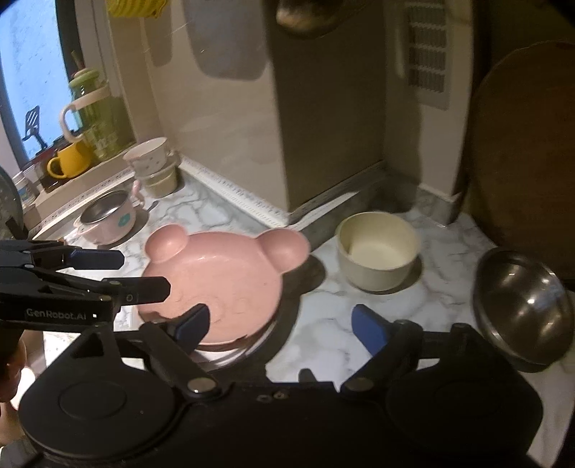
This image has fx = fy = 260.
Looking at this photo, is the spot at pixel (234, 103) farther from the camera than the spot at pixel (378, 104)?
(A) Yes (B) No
B
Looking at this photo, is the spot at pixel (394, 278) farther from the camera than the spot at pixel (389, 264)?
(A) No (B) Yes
A
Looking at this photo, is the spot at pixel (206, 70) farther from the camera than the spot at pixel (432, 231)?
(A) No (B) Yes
A
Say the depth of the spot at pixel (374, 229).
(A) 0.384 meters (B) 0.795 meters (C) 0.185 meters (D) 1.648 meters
A
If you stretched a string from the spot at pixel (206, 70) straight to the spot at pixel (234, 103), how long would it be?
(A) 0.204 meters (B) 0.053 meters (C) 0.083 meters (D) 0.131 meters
C
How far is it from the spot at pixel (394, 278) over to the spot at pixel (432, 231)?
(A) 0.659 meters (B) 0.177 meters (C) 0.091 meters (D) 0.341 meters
B
